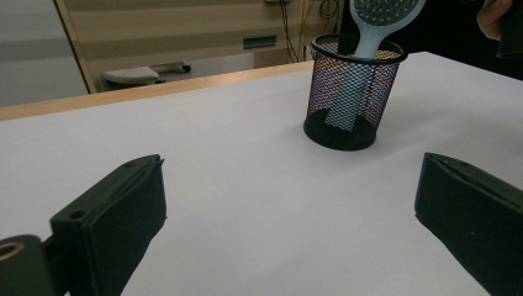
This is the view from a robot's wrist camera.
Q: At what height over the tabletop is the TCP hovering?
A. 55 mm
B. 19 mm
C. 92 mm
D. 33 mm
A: C.
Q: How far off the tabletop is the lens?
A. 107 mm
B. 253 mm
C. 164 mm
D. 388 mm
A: C.
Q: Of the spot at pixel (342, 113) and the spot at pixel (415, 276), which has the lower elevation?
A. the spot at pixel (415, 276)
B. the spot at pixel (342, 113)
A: A.
